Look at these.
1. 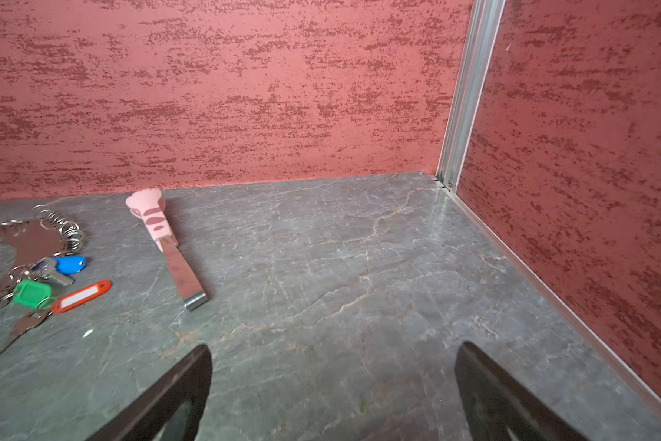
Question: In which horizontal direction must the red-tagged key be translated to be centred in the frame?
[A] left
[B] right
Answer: B

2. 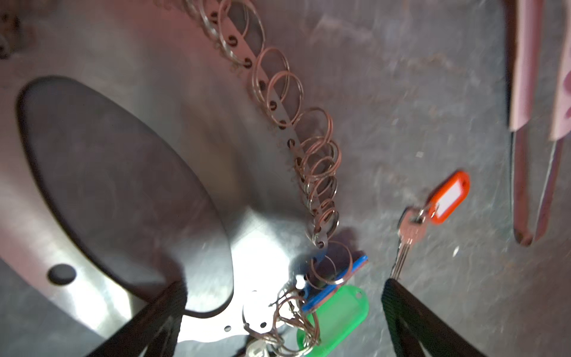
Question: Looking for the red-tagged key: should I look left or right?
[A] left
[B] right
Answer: B

